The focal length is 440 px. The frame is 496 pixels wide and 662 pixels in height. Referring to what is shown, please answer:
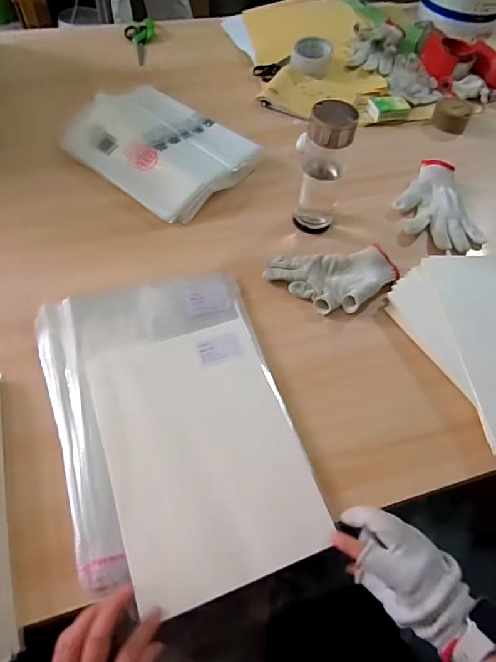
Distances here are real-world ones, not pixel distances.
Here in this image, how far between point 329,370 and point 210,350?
156 millimetres

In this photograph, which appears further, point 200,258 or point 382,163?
point 382,163

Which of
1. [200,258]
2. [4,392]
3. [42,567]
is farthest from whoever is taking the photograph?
[200,258]

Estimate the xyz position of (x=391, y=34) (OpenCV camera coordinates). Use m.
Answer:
(0.329, -0.678, 0.996)

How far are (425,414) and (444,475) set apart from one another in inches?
2.98

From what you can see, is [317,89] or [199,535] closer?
[199,535]

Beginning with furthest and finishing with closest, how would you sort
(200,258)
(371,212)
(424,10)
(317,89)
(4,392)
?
(424,10), (317,89), (371,212), (200,258), (4,392)

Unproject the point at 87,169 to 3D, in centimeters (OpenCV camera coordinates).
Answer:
(-27.0, -27.2, 73.5)

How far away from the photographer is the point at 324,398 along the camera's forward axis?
1.796ft

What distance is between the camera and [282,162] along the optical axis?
76.4 cm

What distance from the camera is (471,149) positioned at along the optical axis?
0.858 m

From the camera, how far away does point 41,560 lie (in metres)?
0.440

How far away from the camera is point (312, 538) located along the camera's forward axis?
0.449 meters

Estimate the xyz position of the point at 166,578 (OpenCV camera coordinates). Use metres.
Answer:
(-0.080, 0.244, 0.428)

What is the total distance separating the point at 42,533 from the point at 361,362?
420mm

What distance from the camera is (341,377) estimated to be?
0.564 m

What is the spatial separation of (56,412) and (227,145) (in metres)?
0.519

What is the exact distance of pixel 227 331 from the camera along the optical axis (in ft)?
1.923

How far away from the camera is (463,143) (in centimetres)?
86.0

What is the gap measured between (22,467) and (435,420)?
48.5cm

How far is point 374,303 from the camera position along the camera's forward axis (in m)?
0.633

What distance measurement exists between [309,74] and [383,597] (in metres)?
0.944

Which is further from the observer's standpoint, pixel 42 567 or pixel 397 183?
pixel 397 183
